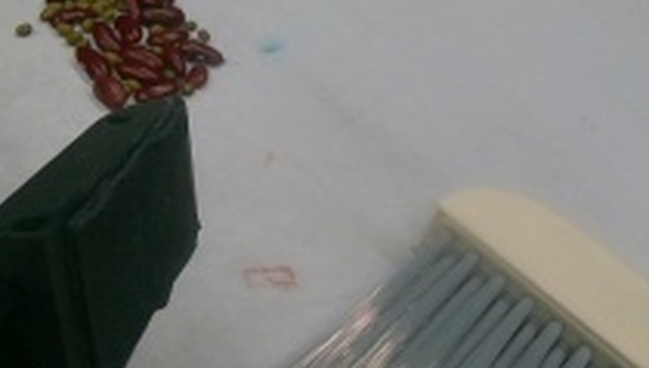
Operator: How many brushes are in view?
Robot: There is one brush in view.
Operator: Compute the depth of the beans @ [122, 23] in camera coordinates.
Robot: The camera is 24.6 cm from the beans @ [122, 23].
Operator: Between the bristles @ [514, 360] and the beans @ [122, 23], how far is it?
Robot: Around 17.5 cm.
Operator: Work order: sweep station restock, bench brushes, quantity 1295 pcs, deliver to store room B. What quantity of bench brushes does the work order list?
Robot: 1295 pcs
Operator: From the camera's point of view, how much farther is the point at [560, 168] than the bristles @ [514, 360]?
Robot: Depth difference is 8.1 cm.
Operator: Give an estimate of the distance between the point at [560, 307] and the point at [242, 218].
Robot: It comes to 9.4 cm.
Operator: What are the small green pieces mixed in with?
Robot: Red beans
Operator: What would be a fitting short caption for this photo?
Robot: Brush and beans on a white surface
